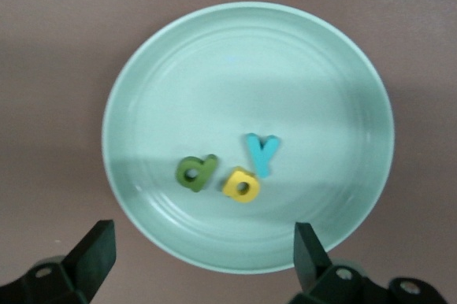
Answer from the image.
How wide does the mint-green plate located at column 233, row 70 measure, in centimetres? About 19.5 cm, judging by the image.
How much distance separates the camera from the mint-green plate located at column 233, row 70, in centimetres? 21.4 cm.
